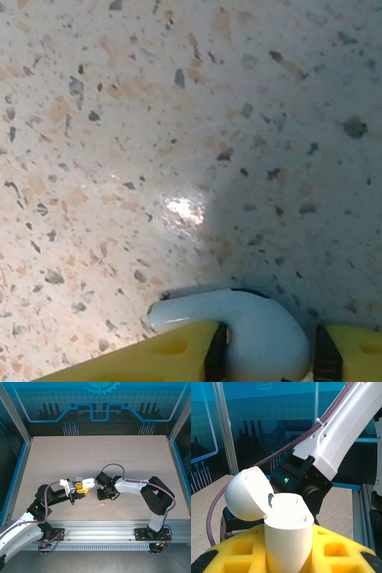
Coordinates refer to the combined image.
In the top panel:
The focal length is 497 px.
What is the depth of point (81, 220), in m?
0.098
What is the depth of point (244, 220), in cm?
8.9
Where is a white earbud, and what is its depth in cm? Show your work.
Pixel: (261, 340)
Opposite edges: (187, 294), (299, 381)
Size in pixels = √((299 − 187)² + (381 − 294)²) = 142 px
Physical size ≈ 2.6 cm
Distance from the camera = focal length × physical size ÷ size in pixels = 497 × 2.6 ÷ 142 = 9.1 cm
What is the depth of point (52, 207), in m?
0.099
